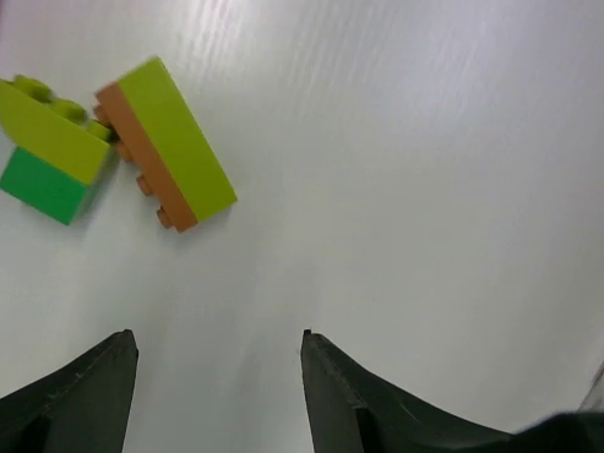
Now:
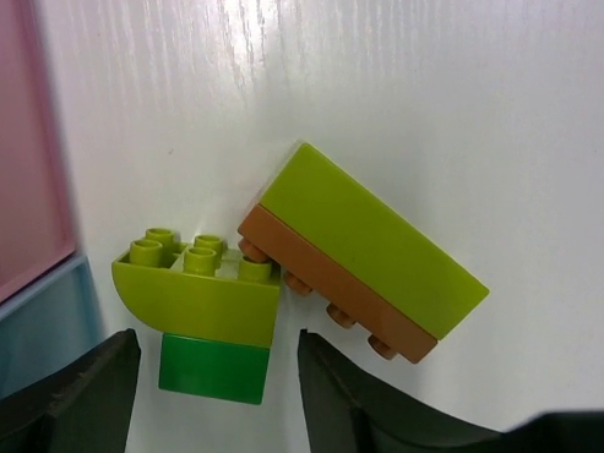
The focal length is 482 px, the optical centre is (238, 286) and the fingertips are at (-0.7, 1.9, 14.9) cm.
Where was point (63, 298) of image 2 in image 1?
out of view
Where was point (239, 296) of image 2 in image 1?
[82, 142]
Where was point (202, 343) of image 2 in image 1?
[43, 163]
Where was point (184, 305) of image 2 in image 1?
[40, 131]
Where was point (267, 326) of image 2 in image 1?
[93, 170]
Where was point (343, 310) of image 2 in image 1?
[148, 182]
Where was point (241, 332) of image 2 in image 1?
[74, 167]
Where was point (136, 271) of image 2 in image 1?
[16, 91]
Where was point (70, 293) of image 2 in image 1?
out of view
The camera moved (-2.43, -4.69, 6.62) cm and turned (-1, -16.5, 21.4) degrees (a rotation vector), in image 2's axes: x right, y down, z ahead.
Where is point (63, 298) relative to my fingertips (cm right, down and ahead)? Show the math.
In image 1: out of view, so can't triangulate
Estimated depth: about 14.7 cm
Right of the camera = (x - centre x) * depth / focal length = (63 - 238) * 14.7 / 482 = -5.3 cm
Down from the camera = (y - centre y) * depth / focal length = (298 - 286) * 14.7 / 482 = 0.4 cm
Offset = (right, down, depth) - fingertips = (-5.3, 0.4, 14.7) - (-0.7, 1.9, 14.9) = (-4.6, -1.5, -0.2) cm
If I closed now, would that point be between the fingertips? maybe
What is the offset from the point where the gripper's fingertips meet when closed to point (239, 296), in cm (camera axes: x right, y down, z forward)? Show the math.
In image 1: (82, 142)
Lens distortion: small
Corrected for the turn = (82, 142) rotated by (1, 16.5, -21.4) degrees = (182, 180)
Parallax in y = 180 - 296 = -116 px
Pixels from centre = 180 - 286 = -106 px
Depth = (focal length * move down - pixels from centre * move ahead) / parallax = (482 * (-4.69) - (-106) * 6.62) / (-116) = (-2260.58 - (-701.72)) / (-116) = -1558.86 / (-116) = 13.4 cm
Right of the camera = (x - centre x) * depth / focal length = (239 - 238) * 13.4 / 482 = 0.0 cm
Down from the camera = (y - centre y) * depth / focal length = (296 - 286) * 13.4 / 482 = 0.3 cm
Offset = (right, down, depth) - fingertips = (0.0, 0.3, 13.4) - (-0.7, 1.9, 14.9) = (0.7, -1.6, -1.5) cm
If I closed now, would that point be between the fingertips? no
